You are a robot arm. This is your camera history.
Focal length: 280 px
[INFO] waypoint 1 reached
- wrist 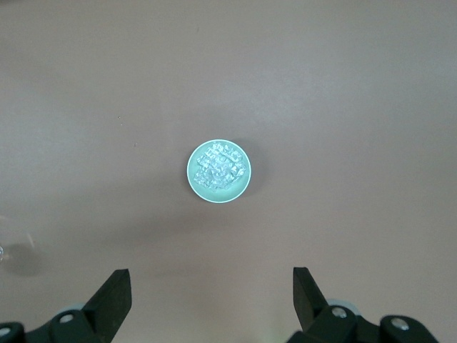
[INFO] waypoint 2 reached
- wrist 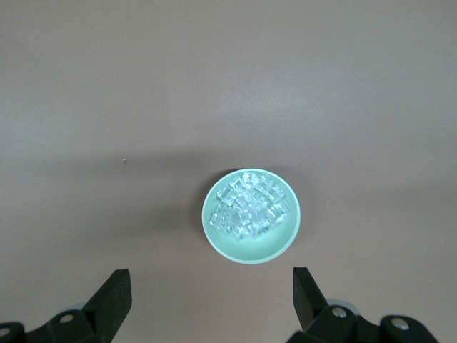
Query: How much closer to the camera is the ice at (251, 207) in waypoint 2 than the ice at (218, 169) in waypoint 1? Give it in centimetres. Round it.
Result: 20
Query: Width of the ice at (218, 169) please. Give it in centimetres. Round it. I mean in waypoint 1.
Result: 11
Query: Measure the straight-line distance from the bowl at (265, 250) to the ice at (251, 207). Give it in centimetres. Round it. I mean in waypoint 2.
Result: 6
